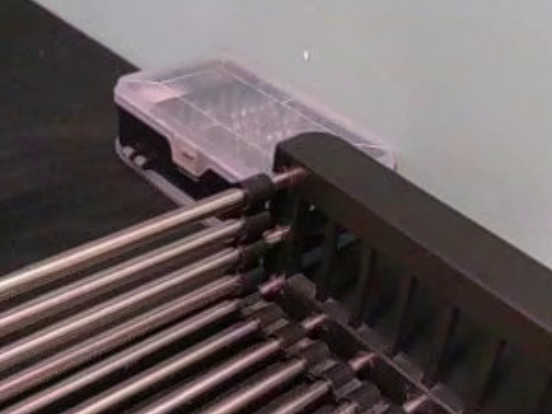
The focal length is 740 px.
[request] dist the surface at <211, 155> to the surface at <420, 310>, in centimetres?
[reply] 15.7 centimetres
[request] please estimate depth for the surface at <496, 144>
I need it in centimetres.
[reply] 36.9 centimetres
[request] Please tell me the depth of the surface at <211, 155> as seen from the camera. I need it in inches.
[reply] 16.0 inches
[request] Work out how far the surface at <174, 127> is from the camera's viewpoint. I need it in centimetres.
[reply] 42.8 centimetres
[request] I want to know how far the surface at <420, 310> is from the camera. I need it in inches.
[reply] 12.0 inches
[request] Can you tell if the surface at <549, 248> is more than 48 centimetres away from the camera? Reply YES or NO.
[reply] NO
